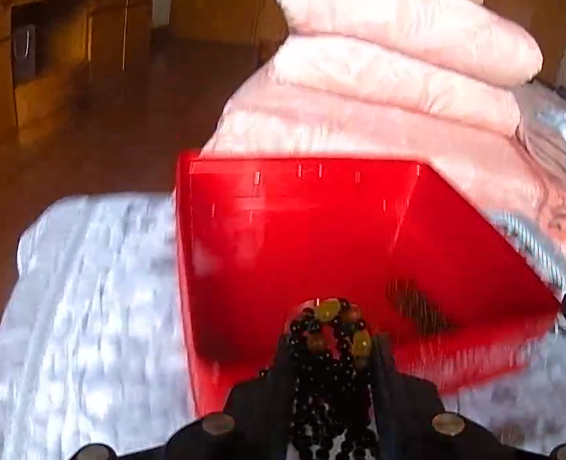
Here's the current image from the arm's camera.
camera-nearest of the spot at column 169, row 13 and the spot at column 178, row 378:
The spot at column 178, row 378
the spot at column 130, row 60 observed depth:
244 cm
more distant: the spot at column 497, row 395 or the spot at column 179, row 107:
The spot at column 179, row 107
